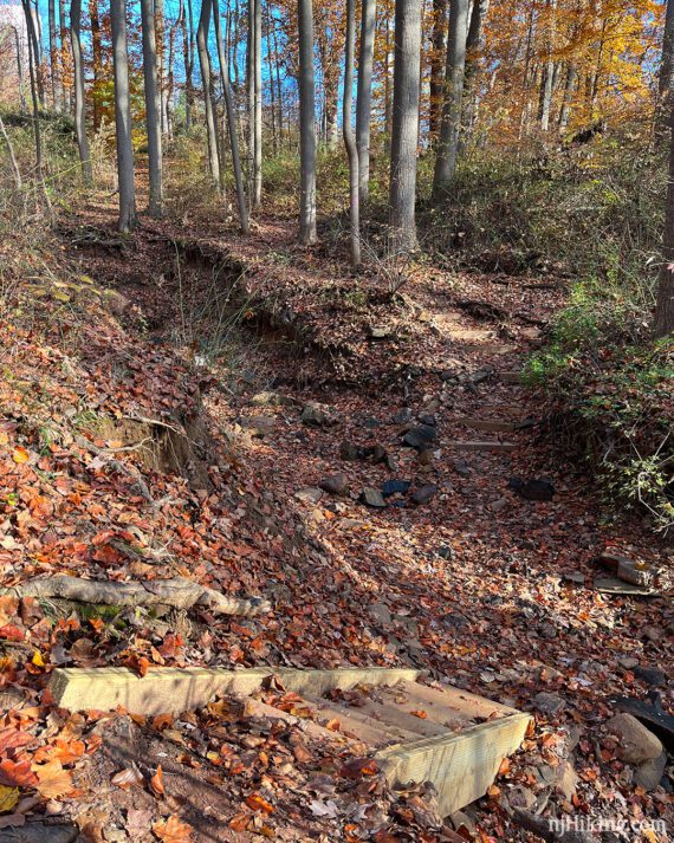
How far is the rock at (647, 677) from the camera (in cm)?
454.7
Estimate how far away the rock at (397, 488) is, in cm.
768.8
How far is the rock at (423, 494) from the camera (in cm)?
750.0
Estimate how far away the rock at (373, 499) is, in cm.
740.2
